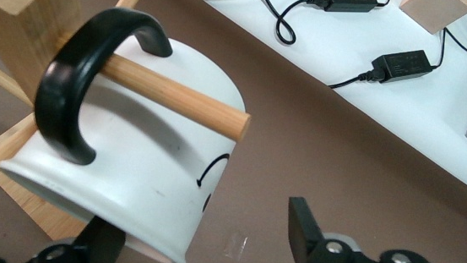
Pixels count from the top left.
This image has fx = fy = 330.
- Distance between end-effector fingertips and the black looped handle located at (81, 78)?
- 98 mm
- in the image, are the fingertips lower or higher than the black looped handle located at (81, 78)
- lower
